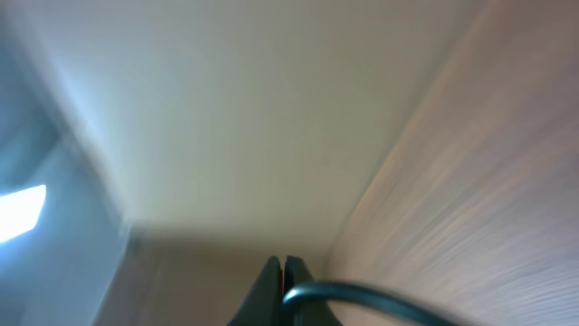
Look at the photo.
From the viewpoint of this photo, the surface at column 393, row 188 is 56 centimeters away.
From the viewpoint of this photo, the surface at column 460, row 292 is 32 centimeters away.
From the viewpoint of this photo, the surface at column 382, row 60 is 48 centimeters away.
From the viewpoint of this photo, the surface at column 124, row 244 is 110 centimeters away.
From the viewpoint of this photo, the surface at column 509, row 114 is 30 centimeters away.
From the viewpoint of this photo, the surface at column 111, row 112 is 68 centimeters away.
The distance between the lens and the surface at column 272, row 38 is 48 centimeters.
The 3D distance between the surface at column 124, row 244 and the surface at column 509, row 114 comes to 121 centimeters.
